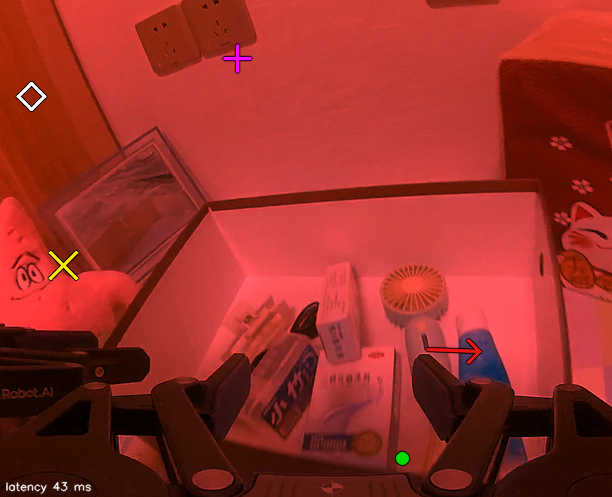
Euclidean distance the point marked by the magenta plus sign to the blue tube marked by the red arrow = 445 millimeters
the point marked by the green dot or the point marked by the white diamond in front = the point marked by the green dot
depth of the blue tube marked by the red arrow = 302 millimeters
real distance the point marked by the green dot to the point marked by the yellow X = 489 millimeters
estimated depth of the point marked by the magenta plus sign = 486 millimeters
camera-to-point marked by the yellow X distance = 497 millimeters
